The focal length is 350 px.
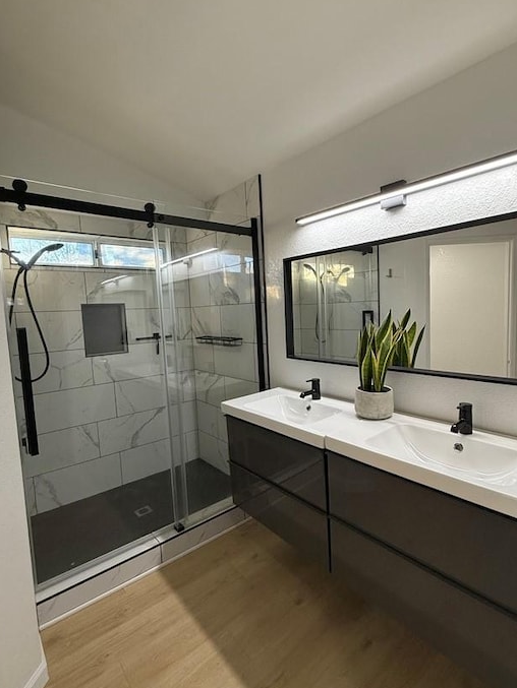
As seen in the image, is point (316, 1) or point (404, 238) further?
point (404, 238)

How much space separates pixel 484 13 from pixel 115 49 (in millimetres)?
1454

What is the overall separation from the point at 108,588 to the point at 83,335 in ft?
5.34

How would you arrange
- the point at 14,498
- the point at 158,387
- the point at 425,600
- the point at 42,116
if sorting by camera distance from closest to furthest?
the point at 425,600 → the point at 14,498 → the point at 42,116 → the point at 158,387

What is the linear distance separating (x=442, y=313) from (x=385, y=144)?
866mm

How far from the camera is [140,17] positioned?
4.54ft

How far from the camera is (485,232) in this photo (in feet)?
4.40

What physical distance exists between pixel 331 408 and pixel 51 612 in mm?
1688

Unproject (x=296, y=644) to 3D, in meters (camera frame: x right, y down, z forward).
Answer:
(0.17, 1.30, 1.52)

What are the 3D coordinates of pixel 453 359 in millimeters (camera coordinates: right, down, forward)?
(864, 66, 1482)

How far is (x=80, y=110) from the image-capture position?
208 centimetres

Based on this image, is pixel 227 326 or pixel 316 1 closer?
pixel 316 1

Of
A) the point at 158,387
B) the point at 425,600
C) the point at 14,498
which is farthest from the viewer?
the point at 158,387

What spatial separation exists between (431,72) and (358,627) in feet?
7.96

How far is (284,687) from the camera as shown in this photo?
1.36 metres

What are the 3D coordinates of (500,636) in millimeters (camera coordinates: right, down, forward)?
(719, 866, 996)

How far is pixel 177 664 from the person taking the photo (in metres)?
1.49

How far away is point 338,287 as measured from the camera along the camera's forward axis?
78.0 inches

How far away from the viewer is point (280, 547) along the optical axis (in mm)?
2132

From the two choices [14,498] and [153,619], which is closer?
[14,498]

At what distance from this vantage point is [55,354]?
2.58 metres

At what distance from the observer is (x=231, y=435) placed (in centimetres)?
209

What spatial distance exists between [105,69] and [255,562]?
266 centimetres
